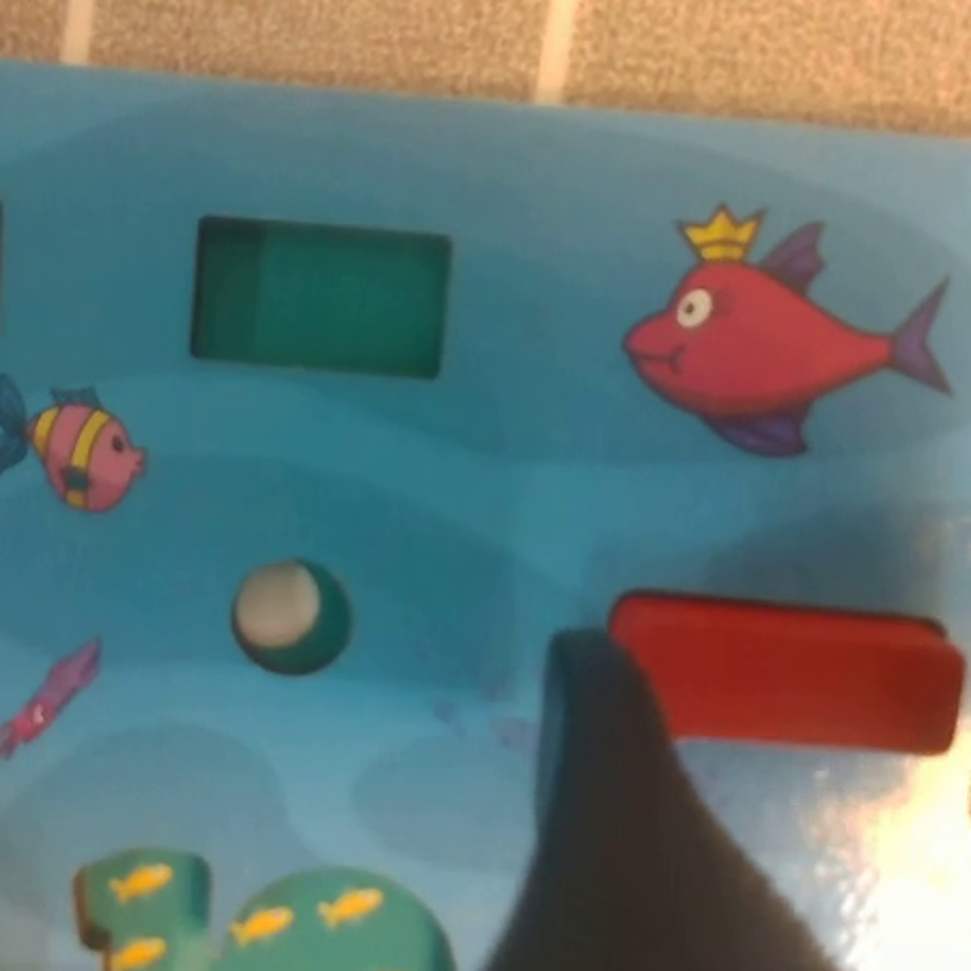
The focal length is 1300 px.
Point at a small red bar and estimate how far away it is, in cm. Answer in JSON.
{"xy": [739, 670], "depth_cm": 12.9}
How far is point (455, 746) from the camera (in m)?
0.139
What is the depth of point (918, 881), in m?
0.139
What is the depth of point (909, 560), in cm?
13.2
